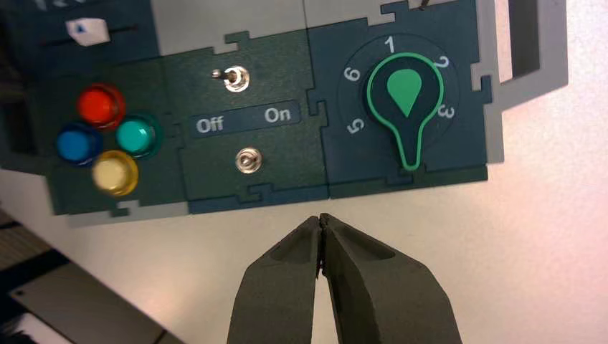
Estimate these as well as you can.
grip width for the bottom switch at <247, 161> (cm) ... 1.8
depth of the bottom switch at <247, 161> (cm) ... 20.2
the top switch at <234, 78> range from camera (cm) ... 19.5
